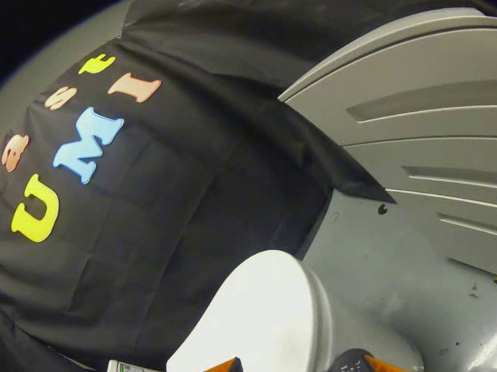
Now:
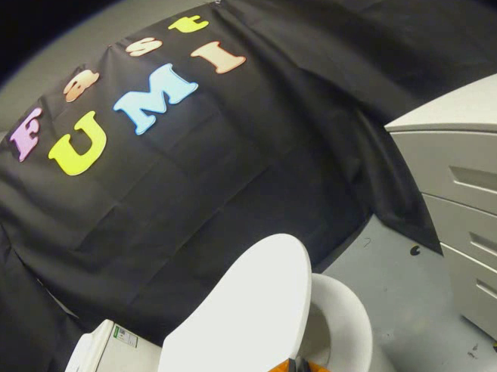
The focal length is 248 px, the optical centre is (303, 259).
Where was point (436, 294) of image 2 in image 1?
[418, 248]
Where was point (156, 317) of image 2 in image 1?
[163, 348]
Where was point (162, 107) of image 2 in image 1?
[97, 151]
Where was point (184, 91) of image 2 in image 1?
[113, 129]
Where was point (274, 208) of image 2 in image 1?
[235, 214]
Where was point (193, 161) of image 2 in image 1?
[143, 192]
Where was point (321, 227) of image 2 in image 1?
[286, 219]
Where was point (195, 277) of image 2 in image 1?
[187, 301]
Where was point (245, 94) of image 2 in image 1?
[171, 115]
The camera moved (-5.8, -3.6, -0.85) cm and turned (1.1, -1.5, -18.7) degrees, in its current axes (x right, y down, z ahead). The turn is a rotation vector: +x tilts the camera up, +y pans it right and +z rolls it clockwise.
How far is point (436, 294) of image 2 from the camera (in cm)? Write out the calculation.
Same point in image 1: (418, 248)
Lens distortion: too large to triangulate
Depth by eye ~ 67.3 cm
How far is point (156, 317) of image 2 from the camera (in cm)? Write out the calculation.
Same point in image 1: (163, 348)
Lens distortion: too large to triangulate
Depth by eye ~ 105.4 cm
